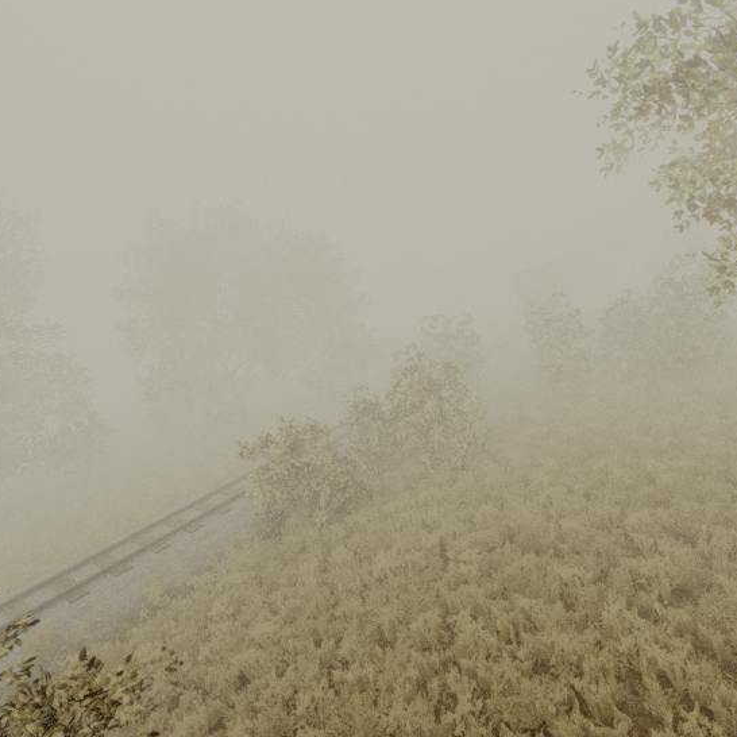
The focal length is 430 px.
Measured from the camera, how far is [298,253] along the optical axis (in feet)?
94.9

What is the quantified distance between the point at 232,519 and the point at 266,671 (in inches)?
267

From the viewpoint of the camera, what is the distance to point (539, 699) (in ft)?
18.3

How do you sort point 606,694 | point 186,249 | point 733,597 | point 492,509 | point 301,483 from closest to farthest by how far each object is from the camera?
point 606,694 → point 733,597 → point 492,509 → point 301,483 → point 186,249

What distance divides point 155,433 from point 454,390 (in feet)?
93.6

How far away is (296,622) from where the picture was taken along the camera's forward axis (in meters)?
8.55

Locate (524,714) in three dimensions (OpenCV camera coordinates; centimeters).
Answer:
(205, 451, 563)

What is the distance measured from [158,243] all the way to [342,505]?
2406 centimetres

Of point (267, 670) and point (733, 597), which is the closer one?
point (733, 597)

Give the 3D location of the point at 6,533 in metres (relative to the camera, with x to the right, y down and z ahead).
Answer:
(-14.78, 6.76, 18.66)

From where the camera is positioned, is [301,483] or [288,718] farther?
[301,483]

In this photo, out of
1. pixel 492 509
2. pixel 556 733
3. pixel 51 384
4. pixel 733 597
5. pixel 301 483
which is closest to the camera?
pixel 556 733

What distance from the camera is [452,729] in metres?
5.94

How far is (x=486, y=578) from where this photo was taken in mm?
8591

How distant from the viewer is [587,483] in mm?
10588

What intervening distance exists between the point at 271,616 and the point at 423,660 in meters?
4.04

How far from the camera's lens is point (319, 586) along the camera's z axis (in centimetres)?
1002

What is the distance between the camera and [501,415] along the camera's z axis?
55.3ft

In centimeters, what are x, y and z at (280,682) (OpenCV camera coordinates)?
(-136, 490, 695)

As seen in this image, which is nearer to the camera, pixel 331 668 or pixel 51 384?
pixel 331 668

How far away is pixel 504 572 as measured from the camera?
27.7ft

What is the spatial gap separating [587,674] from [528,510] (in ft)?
13.5
